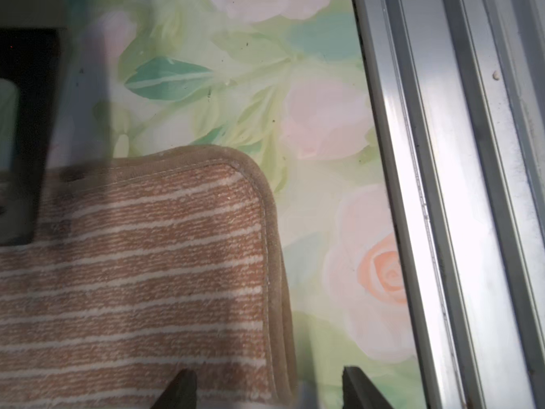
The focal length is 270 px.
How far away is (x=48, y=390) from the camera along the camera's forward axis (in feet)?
0.46

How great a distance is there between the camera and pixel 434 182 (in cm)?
13.7

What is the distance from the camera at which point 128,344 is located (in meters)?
0.14

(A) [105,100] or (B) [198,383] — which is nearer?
(B) [198,383]

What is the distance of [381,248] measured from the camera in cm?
13.5

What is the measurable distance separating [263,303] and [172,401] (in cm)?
6.6

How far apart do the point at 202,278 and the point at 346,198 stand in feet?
0.28

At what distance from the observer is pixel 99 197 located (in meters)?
0.15

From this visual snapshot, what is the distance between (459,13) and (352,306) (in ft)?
0.51

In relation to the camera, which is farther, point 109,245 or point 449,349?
point 109,245

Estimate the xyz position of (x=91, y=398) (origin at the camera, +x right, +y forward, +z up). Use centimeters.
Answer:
(-9.5, 13.9, -9.5)

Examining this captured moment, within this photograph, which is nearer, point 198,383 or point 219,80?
point 198,383

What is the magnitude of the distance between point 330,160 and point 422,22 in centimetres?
8.6

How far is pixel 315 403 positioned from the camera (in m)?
0.13

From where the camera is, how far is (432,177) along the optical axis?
13.7cm

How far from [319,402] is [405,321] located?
0.181 feet

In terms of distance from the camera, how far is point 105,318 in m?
0.14

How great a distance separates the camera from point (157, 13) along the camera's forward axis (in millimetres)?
167

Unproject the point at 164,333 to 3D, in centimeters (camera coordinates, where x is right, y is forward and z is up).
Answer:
(-5.6, 13.8, -6.3)

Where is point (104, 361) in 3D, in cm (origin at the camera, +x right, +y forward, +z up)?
(-8.9, 14.0, -7.8)
